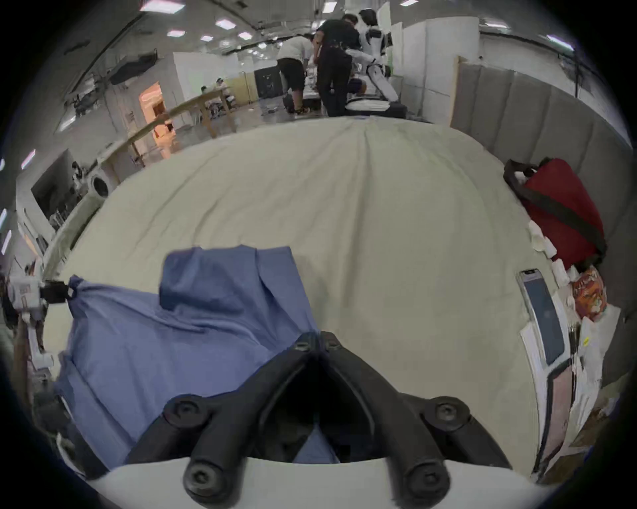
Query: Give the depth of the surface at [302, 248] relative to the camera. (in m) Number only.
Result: 0.222
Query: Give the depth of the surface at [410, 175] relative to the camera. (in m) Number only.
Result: 0.308
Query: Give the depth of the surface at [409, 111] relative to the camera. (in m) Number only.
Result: 2.303
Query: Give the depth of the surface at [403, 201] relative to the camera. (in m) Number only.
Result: 0.260
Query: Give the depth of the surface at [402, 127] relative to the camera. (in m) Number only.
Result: 0.530
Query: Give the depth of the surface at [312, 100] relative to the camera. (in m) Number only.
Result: 2.560
